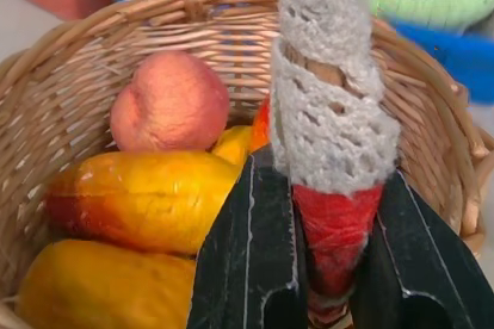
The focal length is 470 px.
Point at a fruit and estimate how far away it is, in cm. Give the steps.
Pixel: (171, 107)
Endpoints: (116, 101), (228, 101)
Apparent size = 228 - 116 = 112 px
True size ≈ 5.8 cm
Depth = focal length × true size / apparent size = 470 × 5.8 / 112 = 24.3 cm
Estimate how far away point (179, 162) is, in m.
0.212
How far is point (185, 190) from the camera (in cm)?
20.3
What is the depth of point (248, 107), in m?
0.289
